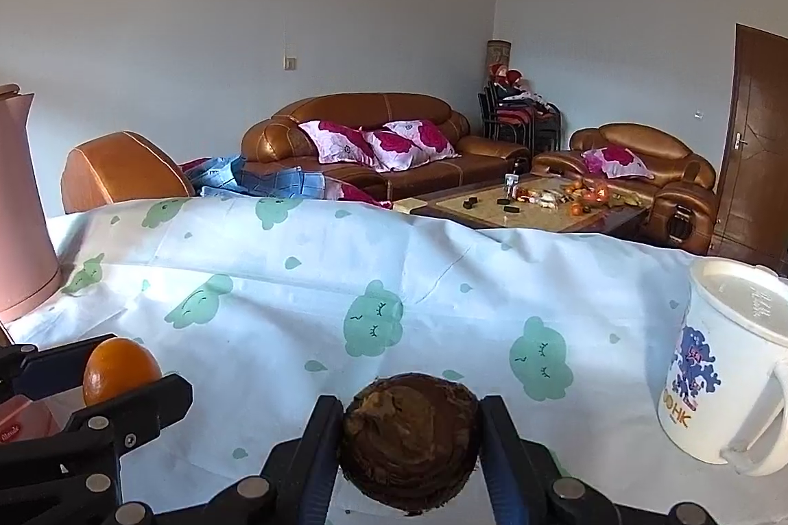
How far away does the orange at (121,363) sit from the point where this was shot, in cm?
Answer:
~12.9cm
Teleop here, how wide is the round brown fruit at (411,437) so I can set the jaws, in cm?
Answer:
~3.6cm
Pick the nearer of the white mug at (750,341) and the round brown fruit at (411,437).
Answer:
The round brown fruit
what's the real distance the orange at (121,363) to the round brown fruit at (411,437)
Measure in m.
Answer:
~0.111m
